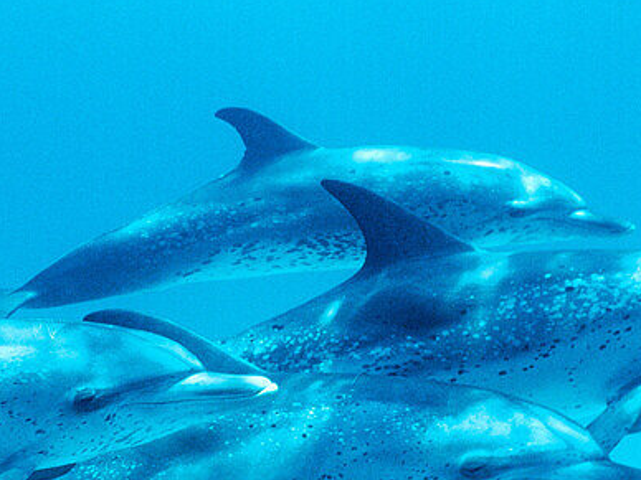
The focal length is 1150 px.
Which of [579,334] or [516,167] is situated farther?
[516,167]

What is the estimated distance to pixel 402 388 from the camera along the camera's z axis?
162 inches

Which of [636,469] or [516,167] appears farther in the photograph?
[516,167]

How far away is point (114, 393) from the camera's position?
12.3 feet

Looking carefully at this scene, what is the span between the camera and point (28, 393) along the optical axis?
3811mm

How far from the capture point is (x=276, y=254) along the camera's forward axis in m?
5.50

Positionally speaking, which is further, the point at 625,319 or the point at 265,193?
the point at 265,193

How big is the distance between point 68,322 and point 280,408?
82 cm

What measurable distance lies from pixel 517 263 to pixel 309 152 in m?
1.61

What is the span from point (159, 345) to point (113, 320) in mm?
575

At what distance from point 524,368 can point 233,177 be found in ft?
6.36

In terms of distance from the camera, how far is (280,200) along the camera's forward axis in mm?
5440

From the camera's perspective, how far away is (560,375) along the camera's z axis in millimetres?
4440

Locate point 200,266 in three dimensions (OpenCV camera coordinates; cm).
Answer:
(-55, 12, 540)

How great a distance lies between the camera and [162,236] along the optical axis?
5376mm

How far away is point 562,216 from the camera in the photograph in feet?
18.7

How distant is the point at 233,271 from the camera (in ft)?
18.1

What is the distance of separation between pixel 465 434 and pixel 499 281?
31.9 inches

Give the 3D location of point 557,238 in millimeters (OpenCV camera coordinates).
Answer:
(1222, -9, 5866)

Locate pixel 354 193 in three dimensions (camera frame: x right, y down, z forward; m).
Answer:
(0.13, -0.18, 4.46)

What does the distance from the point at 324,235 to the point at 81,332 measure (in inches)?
66.2
